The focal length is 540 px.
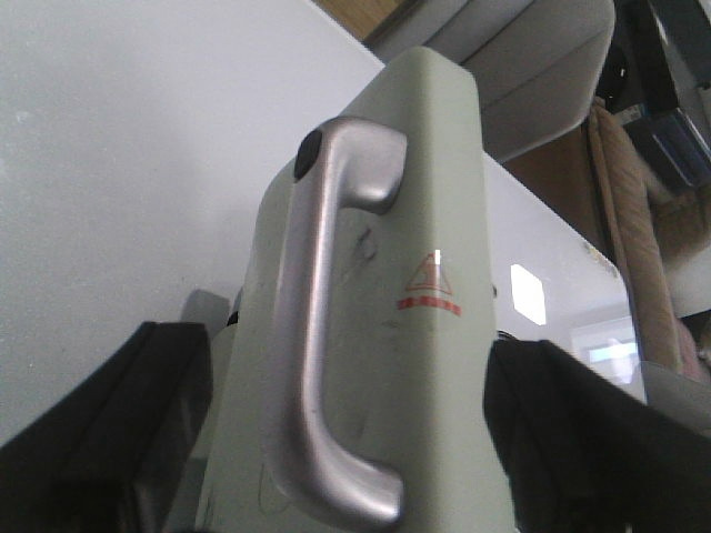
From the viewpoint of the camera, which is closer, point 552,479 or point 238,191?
point 552,479

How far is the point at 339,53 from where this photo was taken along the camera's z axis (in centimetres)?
62.9

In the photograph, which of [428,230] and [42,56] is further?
[42,56]

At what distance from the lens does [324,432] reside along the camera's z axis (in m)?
0.153

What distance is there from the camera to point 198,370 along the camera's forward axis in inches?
3.88

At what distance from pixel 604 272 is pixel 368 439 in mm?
960

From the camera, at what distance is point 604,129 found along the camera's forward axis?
1679mm

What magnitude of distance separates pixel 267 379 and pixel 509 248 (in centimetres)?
65.3

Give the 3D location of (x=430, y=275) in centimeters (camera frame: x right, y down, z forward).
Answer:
(2.5, 1.2, 18.6)

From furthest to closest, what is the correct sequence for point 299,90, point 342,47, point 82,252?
point 342,47
point 299,90
point 82,252

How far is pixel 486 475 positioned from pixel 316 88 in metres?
0.480

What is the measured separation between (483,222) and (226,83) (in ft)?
1.130

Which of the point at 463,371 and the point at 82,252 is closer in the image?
the point at 463,371

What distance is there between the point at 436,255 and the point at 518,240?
0.637 metres

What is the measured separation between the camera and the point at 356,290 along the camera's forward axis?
20.5 centimetres

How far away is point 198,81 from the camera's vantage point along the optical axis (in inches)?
18.32

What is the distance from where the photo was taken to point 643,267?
57.76 inches

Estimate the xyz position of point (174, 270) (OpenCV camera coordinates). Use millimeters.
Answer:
(-129, 20, 389)

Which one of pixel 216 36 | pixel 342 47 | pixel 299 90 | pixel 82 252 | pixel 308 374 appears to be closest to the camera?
pixel 308 374

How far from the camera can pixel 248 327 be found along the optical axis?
0.299 metres

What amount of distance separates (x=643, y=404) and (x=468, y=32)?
1.173m

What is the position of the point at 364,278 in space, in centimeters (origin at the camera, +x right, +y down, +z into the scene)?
(0.3, 1.4, 20.3)

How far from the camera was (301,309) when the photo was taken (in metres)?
0.166
